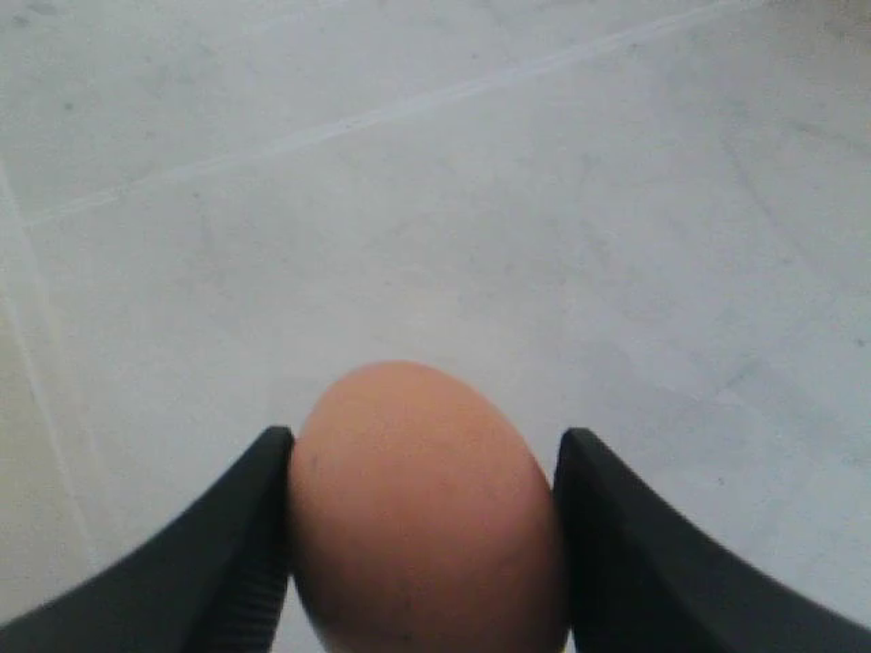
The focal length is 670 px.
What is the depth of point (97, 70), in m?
0.16
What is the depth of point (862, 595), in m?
0.15
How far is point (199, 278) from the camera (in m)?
0.16
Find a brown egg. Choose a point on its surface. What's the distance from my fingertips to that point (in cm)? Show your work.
Where the fingertips would meet: pixel (430, 476), depth: about 12.0 cm
Brown egg: pixel (428, 540), depth: about 8.4 cm
Ahead = object depth - fingertip depth = 8.4 - 12.0 = -3.6 cm
Right of the fingertips: about 0.0 cm
Down from the fingertips: about -0.2 cm
Total distance = sqrt(ahead^2 + right^2 + down^2) = sqrt((-3.6)^2 + 0.0^2 + (-0.2)^2) = 3.6 cm
